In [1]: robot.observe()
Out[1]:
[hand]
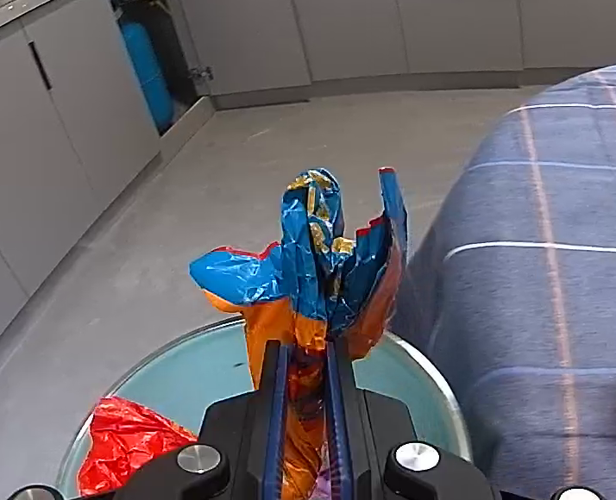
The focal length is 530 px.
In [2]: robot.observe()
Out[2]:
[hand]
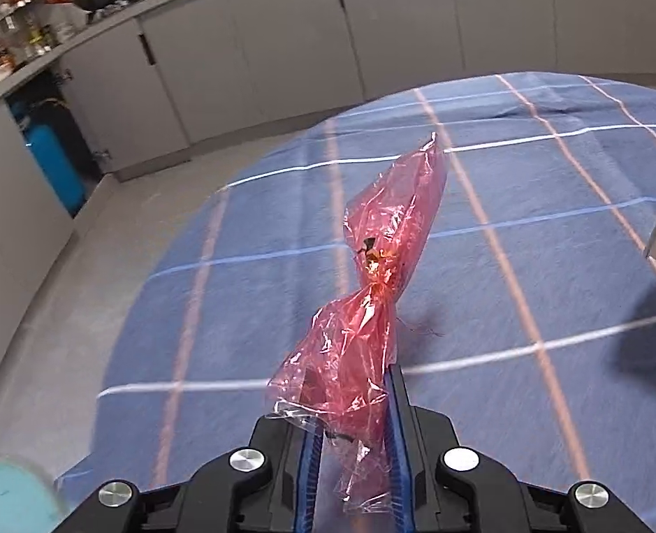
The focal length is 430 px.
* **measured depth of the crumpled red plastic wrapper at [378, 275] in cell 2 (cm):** 14.2
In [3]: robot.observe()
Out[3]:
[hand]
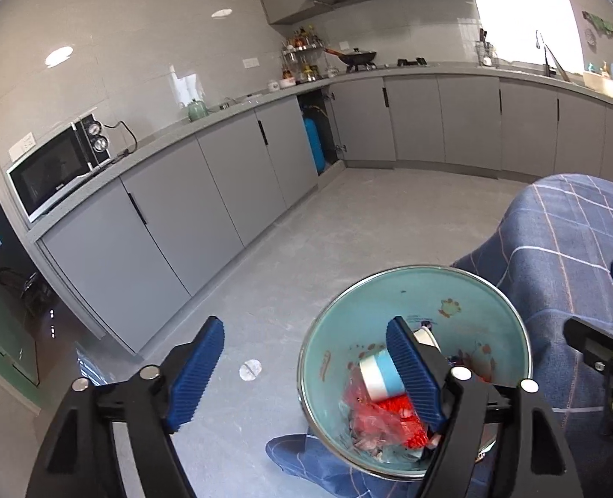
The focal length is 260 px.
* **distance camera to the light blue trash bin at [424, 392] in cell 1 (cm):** 26.3
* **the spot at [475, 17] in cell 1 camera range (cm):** 166.4
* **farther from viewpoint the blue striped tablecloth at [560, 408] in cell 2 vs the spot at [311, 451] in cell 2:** blue striped tablecloth at [560, 408] in cell 2
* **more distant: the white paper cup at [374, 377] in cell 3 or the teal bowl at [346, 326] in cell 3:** teal bowl
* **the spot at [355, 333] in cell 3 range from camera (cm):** 31.3
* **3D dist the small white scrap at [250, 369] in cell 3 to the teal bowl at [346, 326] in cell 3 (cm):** 73.2
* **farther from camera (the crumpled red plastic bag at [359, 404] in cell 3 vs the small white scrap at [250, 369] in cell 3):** small white scrap
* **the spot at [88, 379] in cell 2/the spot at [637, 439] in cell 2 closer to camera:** spot at [637, 439] in cell 2
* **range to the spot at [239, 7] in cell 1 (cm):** 187.5
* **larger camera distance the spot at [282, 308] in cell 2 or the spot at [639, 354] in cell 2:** spot at [282, 308] in cell 2
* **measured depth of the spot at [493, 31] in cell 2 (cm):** 146.3
